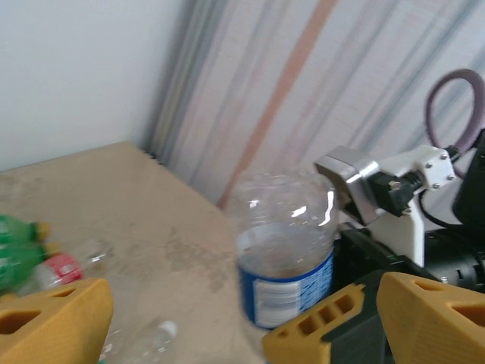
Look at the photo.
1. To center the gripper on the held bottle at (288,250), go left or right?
right
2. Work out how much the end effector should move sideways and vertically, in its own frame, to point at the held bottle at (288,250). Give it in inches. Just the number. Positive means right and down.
(1.0, 1.3)
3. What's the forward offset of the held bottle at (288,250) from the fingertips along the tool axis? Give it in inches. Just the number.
2.3
